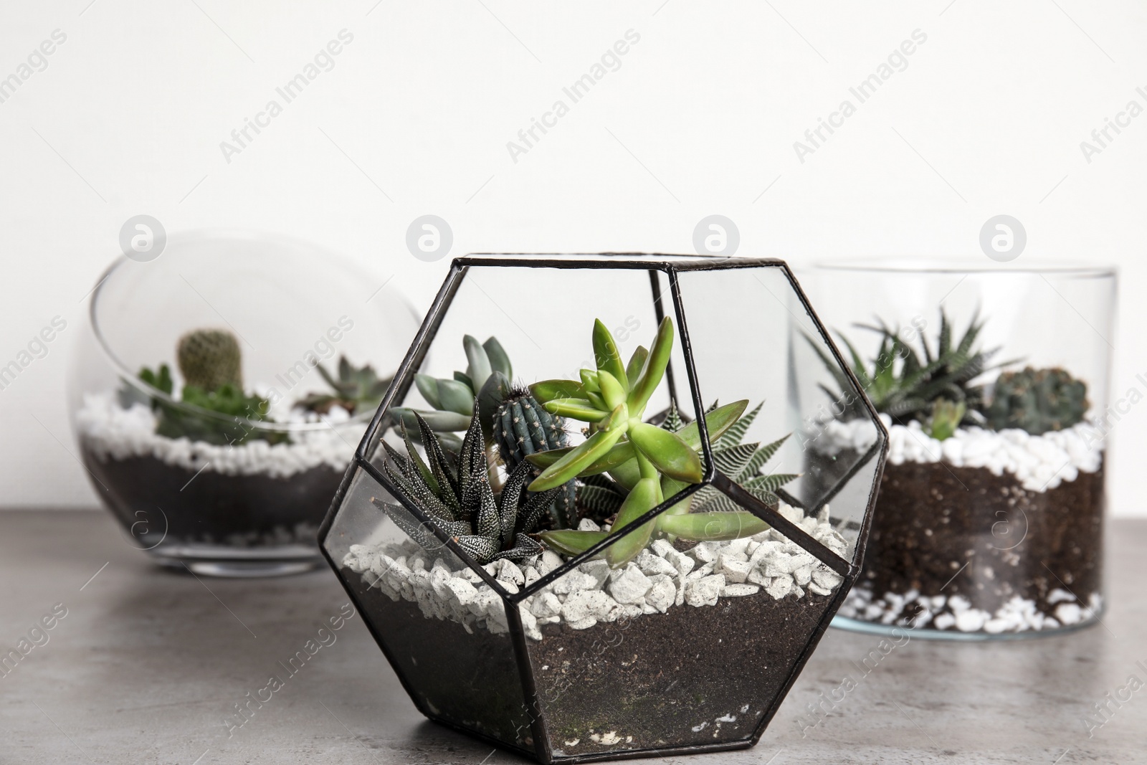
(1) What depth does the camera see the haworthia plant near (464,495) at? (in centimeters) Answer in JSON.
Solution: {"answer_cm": 51.8}
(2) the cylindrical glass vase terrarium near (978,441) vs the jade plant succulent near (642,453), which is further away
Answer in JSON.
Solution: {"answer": "cylindrical glass vase terrarium"}
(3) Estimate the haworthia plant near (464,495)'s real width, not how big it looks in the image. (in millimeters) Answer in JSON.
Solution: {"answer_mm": 62}
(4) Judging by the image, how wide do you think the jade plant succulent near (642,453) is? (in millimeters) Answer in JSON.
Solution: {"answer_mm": 77}
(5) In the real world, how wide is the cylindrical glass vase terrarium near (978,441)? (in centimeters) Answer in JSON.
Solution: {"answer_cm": 12.4}
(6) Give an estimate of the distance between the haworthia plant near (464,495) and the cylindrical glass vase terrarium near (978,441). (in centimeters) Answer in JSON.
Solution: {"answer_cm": 24.3}
